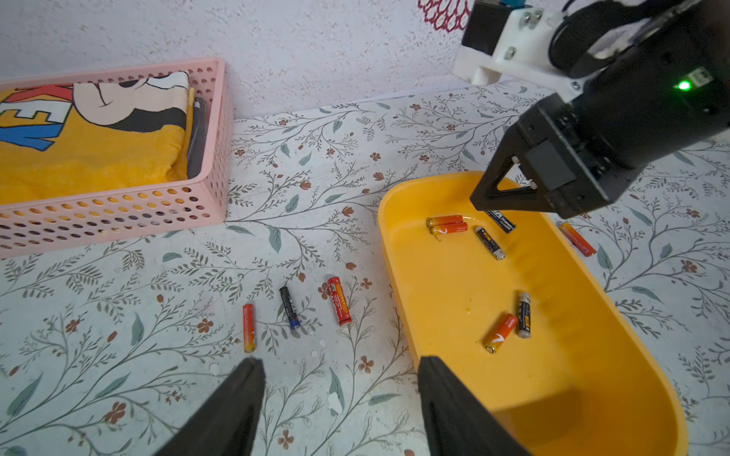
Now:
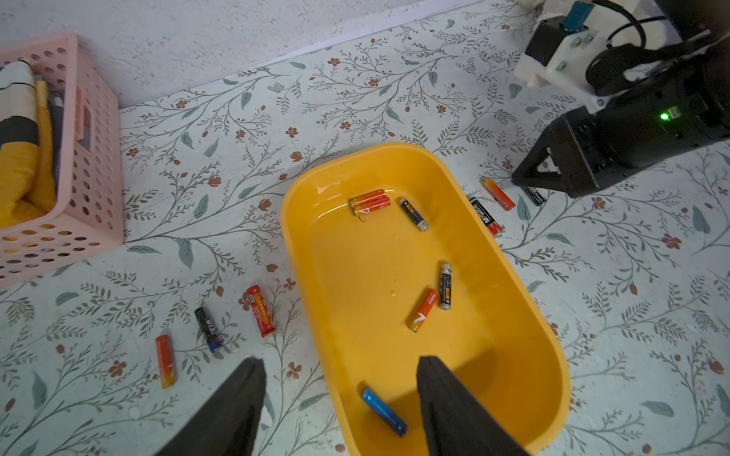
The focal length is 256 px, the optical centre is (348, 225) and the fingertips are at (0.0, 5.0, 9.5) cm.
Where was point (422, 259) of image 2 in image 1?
[499, 285]
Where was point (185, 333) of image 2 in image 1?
[267, 308]
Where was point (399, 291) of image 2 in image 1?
[474, 310]
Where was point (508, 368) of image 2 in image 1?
[596, 411]
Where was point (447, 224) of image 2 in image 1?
[527, 255]
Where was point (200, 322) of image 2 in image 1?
[285, 299]
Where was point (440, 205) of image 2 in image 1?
[519, 237]
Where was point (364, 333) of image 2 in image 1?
[439, 342]
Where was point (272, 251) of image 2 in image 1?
[351, 251]
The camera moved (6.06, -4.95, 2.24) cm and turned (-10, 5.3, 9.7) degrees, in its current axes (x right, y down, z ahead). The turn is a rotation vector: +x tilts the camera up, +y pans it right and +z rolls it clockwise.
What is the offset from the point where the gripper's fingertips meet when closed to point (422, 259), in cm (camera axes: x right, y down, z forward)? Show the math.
In image 1: (499, 285)
Lens distortion: small
With the camera's turn undone = (499, 285) rotated by (10, -5.3, -9.7) degrees = (470, 215)
Shift in x = 470 - 422 = 48 px
Pixels from centre = 470 - 348 = 122 px
Depth = (focal length × move right - pixels from centre × move ahead) / shift = (256 × 6.06 - 122 × 2.24) / 48 = (1551.36 - 273.28) / 48 = 1278.08 / 48 = 26.6 cm
Right of the camera ≈ 7.8 cm
Down from the camera ≈ 3.3 cm
Offset = (right, down, depth) - fingertips = (7.8, 3.3, 26.6) - (0.0, 5.0, 9.5) = (7.8, -1.7, 17.1) cm
Between the fingers? no
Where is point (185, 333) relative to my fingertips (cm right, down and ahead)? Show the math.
In image 1: (267, 308)
Lens distortion: small
With the camera's turn undone = (267, 308) rotated by (10, -5.3, -9.7) degrees = (256, 277)
Shift in x = 256 - 185 = 71 px
Pixels from centre = 256 - 348 = -92 px
Depth = (focal length × move right - pixels from centre × move ahead) / shift = (256 × 6.06 - (-92) × 2.24) / 71 = (1551.36 - (-206.08)) / 71 = 1757.44 / 71 = 24.8 cm
Right of the camera ≈ -15.7 cm
Down from the camera ≈ 9.9 cm
Offset = (right, down, depth) - fingertips = (-15.7, 9.9, 24.8) - (0.0, 5.0, 9.5) = (-15.7, 4.9, 15.3) cm
Between the fingers? no
